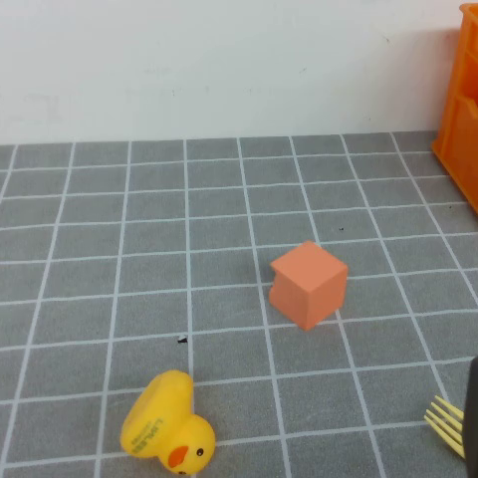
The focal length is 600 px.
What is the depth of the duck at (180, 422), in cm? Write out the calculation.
Actual size ~ 4.6 cm
Opposite edges: (134, 405), (215, 436)
Apparent size = sqrt((215 - 134)**2 + (436 - 405)**2) = 87 px
Distance from the camera = focal length * actual size / apparent size = 600 * 4.6 / 87 = 31.7 cm
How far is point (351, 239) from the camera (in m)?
0.481
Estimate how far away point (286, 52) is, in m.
0.541
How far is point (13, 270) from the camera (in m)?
0.441
